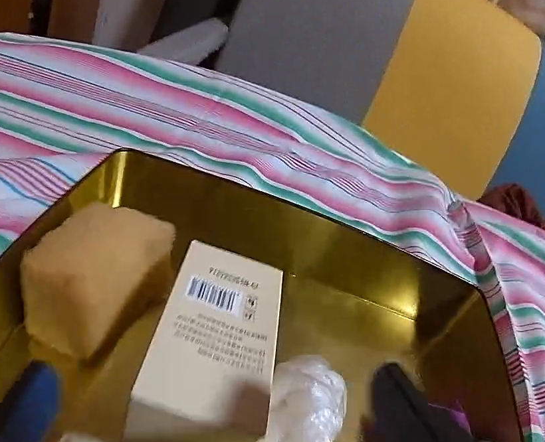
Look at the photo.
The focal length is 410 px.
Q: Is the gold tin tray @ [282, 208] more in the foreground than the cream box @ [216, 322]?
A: nope
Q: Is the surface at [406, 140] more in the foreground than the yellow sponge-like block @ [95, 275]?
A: nope
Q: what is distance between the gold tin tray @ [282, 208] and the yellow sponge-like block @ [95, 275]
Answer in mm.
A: approx 133 mm
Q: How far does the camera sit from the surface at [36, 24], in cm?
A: The camera is 85 cm from the surface at [36, 24].
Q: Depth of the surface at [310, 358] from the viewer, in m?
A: It's 0.20 m away.
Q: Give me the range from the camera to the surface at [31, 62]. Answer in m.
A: 0.40 m from the camera.
